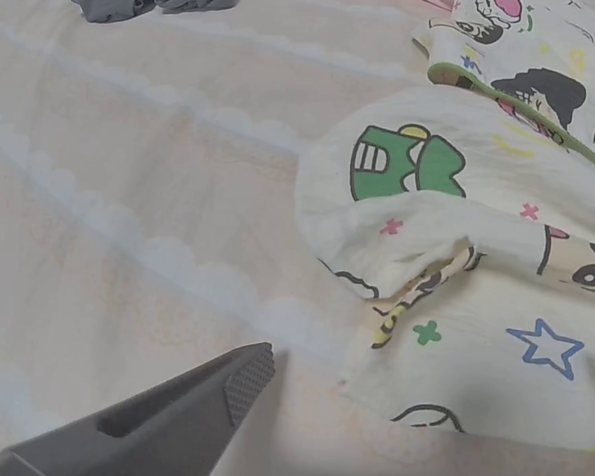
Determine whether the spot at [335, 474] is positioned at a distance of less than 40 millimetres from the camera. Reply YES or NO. NO
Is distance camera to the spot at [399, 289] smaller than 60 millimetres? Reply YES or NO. NO
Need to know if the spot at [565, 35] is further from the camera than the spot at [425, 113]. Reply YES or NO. YES
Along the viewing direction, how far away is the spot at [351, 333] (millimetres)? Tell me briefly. 115 millimetres from the camera.
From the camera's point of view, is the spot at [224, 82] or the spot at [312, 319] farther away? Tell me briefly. I think the spot at [224, 82].
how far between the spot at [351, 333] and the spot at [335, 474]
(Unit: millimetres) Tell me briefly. My estimate is 43 millimetres.
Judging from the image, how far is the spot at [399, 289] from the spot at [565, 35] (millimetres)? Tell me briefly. Straight line: 223 millimetres.
